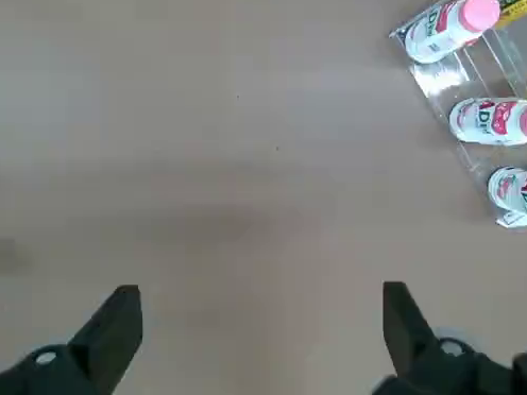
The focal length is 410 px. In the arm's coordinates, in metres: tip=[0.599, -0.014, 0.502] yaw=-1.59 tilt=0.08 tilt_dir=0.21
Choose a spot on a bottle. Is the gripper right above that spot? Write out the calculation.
Bottle: pixel (493, 121)
Where the gripper would land: (289, 163)
Offset right in the image ≈ 0.255 m
Offset up in the image ≈ 0.062 m
Image right, in the arm's axes = (cos(yaw), sin(yaw)) = (cos(-1.59), sin(-1.59)) = (-0.019, -1.000)
Image up, in the arm's axes = (-sin(yaw), cos(yaw)) = (1.000, -0.019)
Move = offset right × image right + offset up × image up = 0.255 × (-0.019, -1.000) + 0.062 × (1.000, -0.019) = (0.057, -0.256) m
New position = tip + move = (0.599, -0.014) + (0.057, -0.256) = (0.656, -0.270) m
Length of the move = √(0.057² + (-0.256)²) = 0.262 m
Lined up (within 0.02 m)? 0.262 ≥ 0.02, so no
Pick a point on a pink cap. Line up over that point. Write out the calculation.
Pink cap: pixel (479, 13)
Where the gripper would land: (289, 163)
Offset right in the image ≈ 0.210 m
Offset up in the image ≈ 0.178 m
Image right, in the arm's axes = (cos(yaw), sin(yaw)) = (cos(-1.59), sin(-1.59)) = (-0.019, -1.000)
Image up, in the arm's axes = (-sin(yaw), cos(yaw)) = (1.000, -0.019)
Move = offset right × image right + offset up × image up = 0.210 × (-0.019, -1.000) + 0.178 × (1.000, -0.019) = (0.174, -0.213) m
New position = tip + move = (0.599, -0.014) + (0.174, -0.213) = (0.773, -0.227) m
Length of the move = √(0.174² + (-0.213)²) = 0.275 m
Lined up to begin with (within 0.02 m)? 0.275 ≥ 0.02, so no
